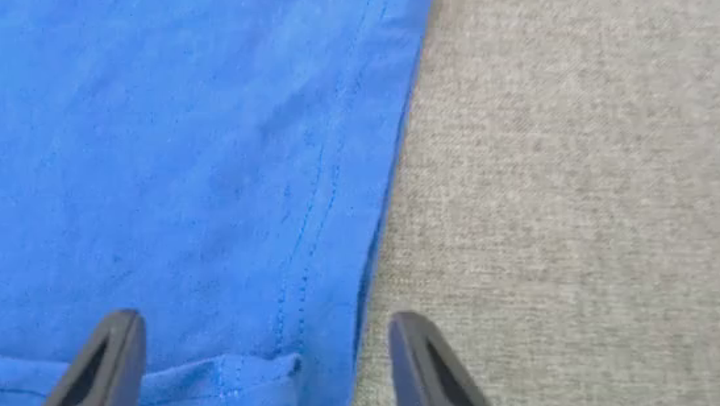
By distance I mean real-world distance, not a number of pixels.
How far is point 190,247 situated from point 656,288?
0.113m

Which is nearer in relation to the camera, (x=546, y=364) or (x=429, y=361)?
(x=429, y=361)

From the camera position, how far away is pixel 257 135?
16.9 centimetres

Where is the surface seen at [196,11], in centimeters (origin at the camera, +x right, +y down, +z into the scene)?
(-4.7, -5.5, 18.4)

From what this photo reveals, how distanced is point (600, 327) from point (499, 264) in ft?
0.089

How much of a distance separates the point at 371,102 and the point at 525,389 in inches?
3.20

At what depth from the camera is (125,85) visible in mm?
171

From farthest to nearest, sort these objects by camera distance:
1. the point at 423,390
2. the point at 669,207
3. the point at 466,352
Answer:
the point at 669,207 → the point at 466,352 → the point at 423,390

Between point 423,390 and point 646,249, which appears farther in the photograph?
point 646,249

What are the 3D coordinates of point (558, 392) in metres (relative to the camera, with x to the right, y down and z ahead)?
(0.045, 0.043, 0.152)

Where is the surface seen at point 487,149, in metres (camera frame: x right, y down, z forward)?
(0.033, -0.014, 0.176)

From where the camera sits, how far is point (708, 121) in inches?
7.43

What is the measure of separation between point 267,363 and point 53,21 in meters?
0.117

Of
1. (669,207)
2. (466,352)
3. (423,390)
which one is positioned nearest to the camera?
(423,390)

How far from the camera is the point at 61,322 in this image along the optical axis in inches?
5.62

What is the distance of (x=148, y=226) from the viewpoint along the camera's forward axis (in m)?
0.155

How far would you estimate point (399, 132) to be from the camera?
0.572 ft

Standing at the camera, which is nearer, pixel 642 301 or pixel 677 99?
pixel 642 301

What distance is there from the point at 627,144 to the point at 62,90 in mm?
151

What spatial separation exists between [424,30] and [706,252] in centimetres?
9.3

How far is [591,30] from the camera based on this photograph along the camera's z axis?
0.650ft

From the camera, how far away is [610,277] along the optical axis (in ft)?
0.543

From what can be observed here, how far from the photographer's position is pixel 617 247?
16.9 centimetres
